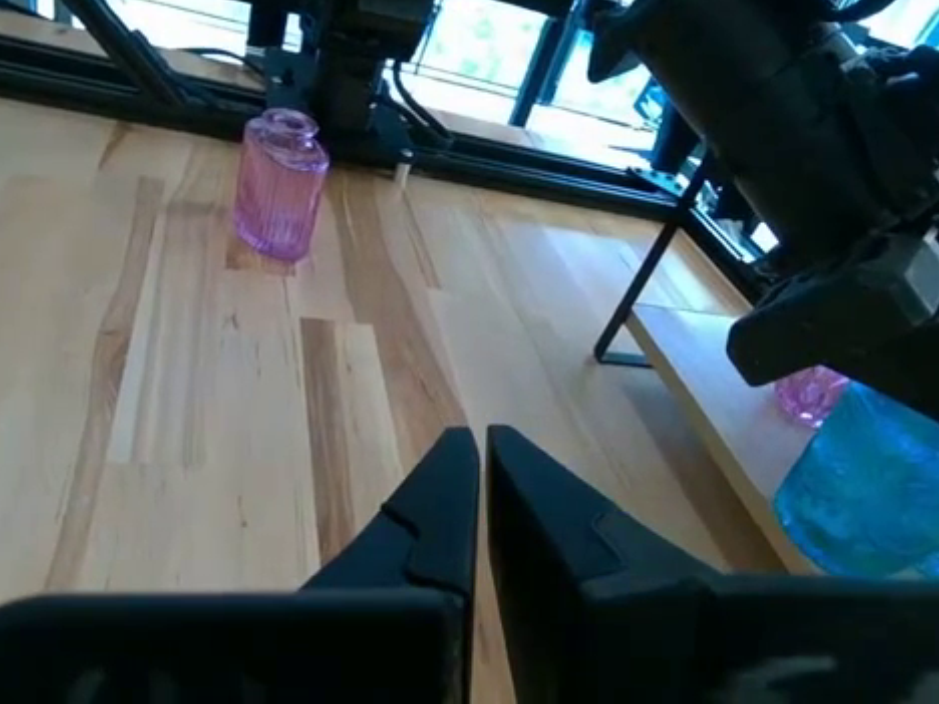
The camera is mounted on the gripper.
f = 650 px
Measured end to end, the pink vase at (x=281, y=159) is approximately 9.1 centimetres.
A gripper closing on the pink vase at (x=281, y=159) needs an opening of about 5.2 centimetres.
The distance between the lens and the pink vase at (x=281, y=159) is 39.3 centimetres.
